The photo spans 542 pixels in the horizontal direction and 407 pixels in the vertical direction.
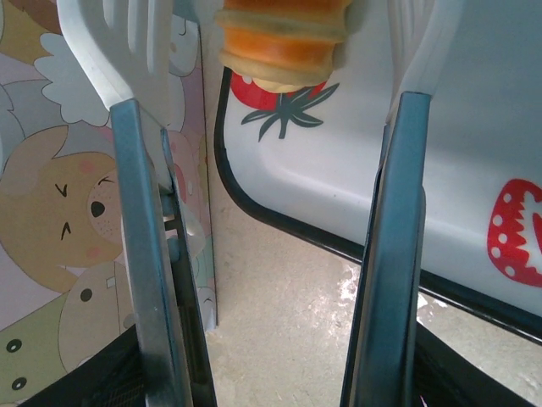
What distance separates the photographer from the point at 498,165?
125 mm

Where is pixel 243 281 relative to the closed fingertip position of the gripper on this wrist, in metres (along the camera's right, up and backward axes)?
(-0.019, -0.019, -0.119)

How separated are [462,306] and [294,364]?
109mm

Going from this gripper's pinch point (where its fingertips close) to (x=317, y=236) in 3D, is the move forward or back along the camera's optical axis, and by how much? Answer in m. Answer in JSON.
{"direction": "forward", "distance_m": 0.065}

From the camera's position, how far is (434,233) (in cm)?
14.0

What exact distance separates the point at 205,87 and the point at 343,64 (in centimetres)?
10.0

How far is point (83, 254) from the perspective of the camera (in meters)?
0.152

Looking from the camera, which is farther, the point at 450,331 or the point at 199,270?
the point at 199,270

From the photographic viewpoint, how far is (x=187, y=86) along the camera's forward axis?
8.15 inches

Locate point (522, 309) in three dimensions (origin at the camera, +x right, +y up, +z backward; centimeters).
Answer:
(9.0, -3.8, -11.8)

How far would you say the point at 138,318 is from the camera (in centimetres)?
7.2

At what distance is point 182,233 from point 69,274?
9.0cm

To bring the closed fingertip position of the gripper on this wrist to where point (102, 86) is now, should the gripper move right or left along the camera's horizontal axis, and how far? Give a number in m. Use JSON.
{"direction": "left", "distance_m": 0.045}

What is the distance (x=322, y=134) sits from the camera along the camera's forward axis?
168 millimetres

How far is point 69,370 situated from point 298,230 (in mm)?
124

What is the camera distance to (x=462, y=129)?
0.430 feet

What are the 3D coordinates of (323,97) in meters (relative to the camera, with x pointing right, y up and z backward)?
(0.026, 0.052, -0.166)

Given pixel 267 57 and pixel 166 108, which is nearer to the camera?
pixel 166 108

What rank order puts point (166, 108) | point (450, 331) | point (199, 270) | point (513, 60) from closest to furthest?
point (166, 108) → point (513, 60) → point (450, 331) → point (199, 270)

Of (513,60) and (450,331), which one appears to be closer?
(513,60)

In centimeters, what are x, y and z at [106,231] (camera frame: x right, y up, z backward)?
(-8.0, -1.5, -16.0)

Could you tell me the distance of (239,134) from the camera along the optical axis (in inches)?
7.57

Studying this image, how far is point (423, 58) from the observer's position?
78mm

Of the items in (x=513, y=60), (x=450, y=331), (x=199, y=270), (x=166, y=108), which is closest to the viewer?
(x=166, y=108)

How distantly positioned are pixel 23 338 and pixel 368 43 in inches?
7.62

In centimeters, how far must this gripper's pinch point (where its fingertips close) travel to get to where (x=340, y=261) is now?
8.3
